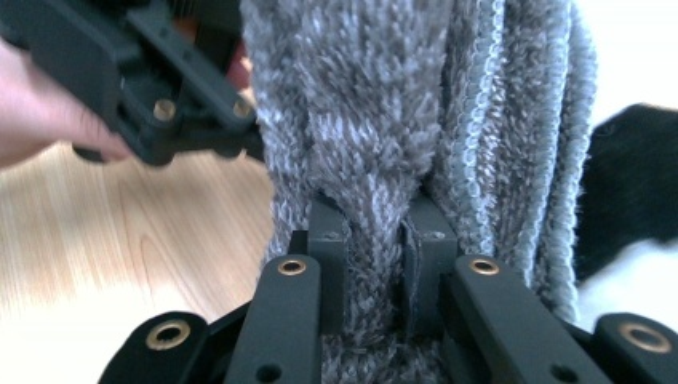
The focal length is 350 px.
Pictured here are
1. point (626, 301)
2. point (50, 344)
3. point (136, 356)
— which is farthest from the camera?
point (50, 344)

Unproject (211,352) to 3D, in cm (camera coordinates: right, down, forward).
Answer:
(-2.2, 2.8, 5.9)

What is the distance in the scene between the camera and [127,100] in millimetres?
93

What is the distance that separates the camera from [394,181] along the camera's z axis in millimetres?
83

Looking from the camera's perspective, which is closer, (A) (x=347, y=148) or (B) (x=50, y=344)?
(A) (x=347, y=148)

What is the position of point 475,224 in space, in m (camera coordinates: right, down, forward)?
(0.037, 0.009, 0.094)

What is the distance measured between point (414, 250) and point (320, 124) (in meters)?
0.036

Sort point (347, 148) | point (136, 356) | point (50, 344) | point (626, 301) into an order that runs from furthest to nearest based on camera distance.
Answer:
point (50, 344) → point (626, 301) → point (347, 148) → point (136, 356)

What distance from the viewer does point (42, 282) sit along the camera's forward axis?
0.208 m

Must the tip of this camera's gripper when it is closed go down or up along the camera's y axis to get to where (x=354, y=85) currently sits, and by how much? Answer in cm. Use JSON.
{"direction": "up", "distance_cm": 3.0}

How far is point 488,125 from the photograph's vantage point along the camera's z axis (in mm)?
94

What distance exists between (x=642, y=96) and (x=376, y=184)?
0.238 m

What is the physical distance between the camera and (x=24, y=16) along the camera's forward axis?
100 millimetres

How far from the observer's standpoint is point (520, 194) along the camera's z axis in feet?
0.317

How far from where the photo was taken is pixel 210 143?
10.4 centimetres

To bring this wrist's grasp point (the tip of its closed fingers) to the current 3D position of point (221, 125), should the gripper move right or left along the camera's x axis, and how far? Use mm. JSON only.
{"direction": "left", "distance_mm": 44}

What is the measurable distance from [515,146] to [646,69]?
0.216 meters

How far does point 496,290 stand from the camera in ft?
0.210

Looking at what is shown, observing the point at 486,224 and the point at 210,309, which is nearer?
the point at 486,224

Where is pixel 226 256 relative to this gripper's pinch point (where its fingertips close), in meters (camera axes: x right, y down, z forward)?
(-0.074, 0.031, 0.090)

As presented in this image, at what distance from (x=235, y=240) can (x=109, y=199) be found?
9.8 centimetres

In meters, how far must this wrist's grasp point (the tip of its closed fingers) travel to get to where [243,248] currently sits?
0.114

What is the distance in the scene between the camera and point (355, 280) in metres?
0.086

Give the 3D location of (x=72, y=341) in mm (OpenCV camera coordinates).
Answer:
(-146, 83, 190)

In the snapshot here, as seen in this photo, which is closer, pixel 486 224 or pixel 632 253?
pixel 486 224

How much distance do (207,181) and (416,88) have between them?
0.185 meters
